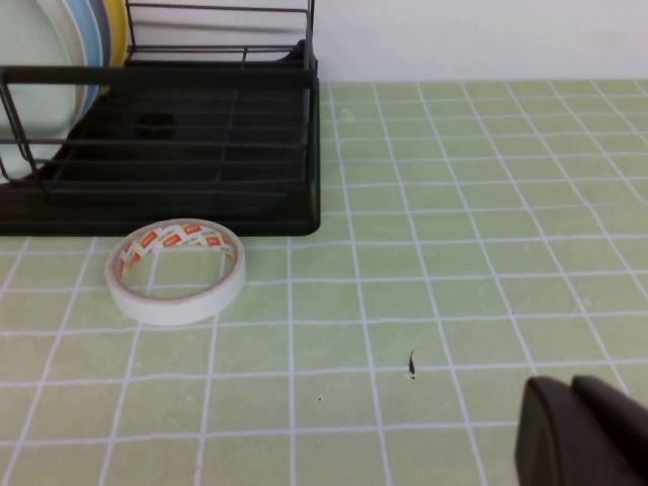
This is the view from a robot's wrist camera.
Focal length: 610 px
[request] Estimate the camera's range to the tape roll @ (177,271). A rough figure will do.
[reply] Around 0.41 m
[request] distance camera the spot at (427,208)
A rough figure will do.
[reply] Around 0.47 m
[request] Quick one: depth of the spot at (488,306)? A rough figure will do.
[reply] Around 0.39 m
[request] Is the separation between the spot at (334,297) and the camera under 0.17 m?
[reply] Nope
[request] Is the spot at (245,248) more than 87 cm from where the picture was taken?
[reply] Nope
